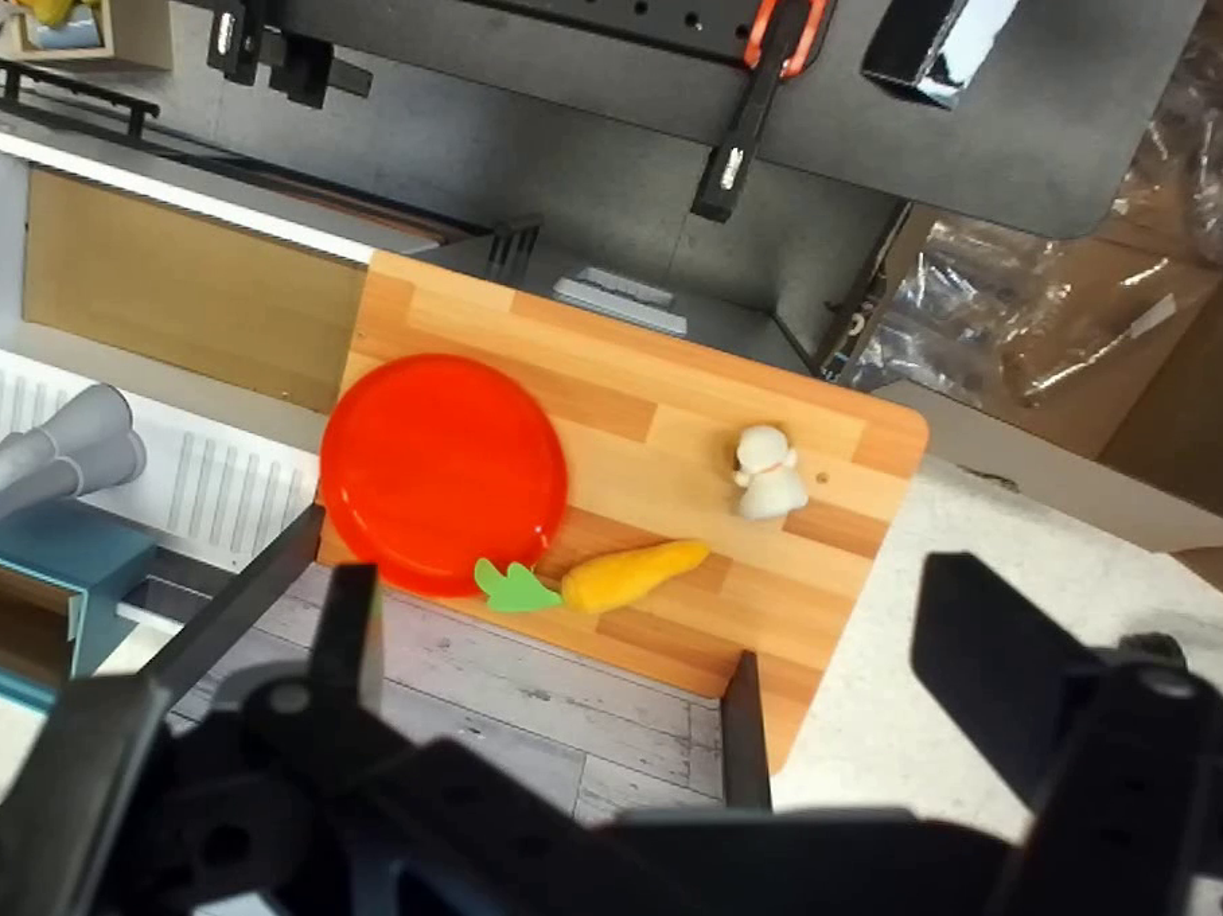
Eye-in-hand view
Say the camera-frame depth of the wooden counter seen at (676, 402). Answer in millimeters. 678
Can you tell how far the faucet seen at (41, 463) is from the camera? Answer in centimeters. 65.6
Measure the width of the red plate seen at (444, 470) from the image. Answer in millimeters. 179
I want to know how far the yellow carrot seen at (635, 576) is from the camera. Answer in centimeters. 69.3
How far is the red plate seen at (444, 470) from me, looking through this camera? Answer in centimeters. 72.1
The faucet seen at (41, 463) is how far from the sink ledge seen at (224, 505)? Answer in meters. 0.150
